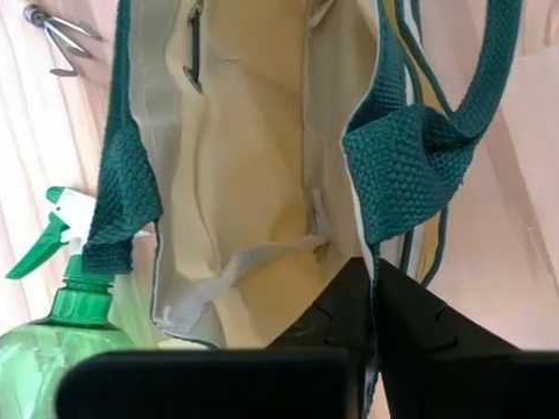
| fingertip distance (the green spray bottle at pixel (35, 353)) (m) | 0.239 |
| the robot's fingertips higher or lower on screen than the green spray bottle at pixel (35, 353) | higher |
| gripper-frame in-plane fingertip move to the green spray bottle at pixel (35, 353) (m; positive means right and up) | -0.195, -0.104 |
